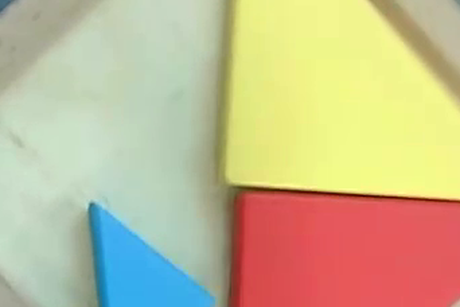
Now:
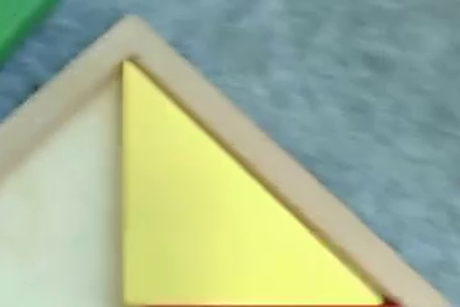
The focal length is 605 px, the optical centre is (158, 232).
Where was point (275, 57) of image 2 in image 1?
out of view
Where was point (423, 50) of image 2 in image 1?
out of view
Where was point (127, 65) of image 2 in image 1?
out of view
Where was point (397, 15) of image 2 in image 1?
out of view
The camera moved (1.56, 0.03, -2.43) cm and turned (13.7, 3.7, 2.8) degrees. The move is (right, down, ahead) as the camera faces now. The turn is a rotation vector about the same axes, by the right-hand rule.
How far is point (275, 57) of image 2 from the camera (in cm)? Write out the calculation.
Match in image 1: out of view, so can't triangulate
Estimated depth ≈ 18.6 cm
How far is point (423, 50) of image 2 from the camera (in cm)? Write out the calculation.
Match in image 1: out of view, so can't triangulate
Estimated depth ≈ 19.1 cm
